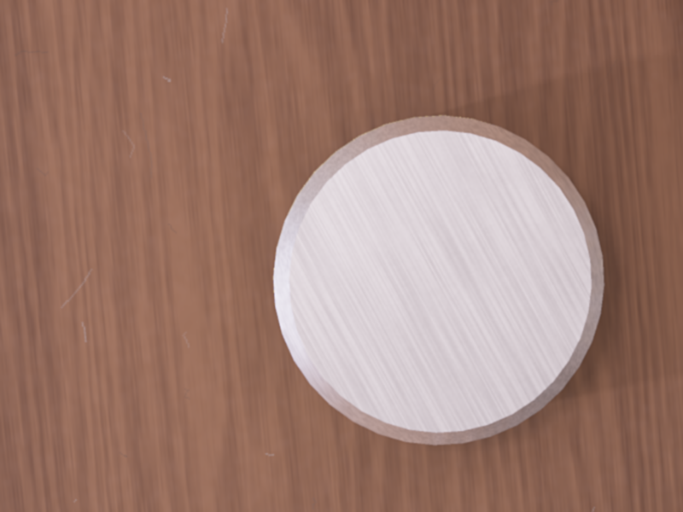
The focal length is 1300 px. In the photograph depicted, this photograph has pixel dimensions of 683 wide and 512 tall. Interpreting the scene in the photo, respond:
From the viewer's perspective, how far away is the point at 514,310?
33.2 centimetres

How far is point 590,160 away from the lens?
1.196 ft

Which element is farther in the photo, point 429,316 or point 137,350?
point 137,350

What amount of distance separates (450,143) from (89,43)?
4.24 inches

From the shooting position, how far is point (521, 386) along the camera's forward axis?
1.091ft

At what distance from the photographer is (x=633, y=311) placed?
1.204 ft

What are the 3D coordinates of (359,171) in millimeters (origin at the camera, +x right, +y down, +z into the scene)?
(5, -21, 330)

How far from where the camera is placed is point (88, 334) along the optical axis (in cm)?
36.7

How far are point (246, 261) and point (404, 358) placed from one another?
60 millimetres

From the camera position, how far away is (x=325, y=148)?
364 millimetres

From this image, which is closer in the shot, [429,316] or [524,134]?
[429,316]

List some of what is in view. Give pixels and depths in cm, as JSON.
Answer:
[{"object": "can", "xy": [439, 280], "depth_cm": 33.1}]

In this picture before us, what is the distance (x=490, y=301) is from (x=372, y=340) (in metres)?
0.032

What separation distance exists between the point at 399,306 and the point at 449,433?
0.116 feet

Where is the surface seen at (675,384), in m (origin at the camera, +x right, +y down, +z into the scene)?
(0.094, 0.036, 0.368)

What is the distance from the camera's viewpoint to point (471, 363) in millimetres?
332

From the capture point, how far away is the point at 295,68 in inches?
14.29

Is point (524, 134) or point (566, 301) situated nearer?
point (566, 301)
